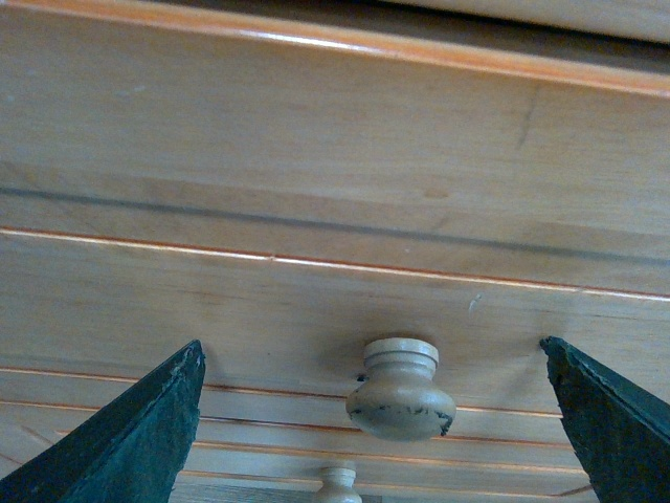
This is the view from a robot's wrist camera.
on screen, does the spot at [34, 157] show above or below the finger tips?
above
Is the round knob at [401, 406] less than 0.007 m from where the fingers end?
nope
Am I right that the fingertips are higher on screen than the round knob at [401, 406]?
yep
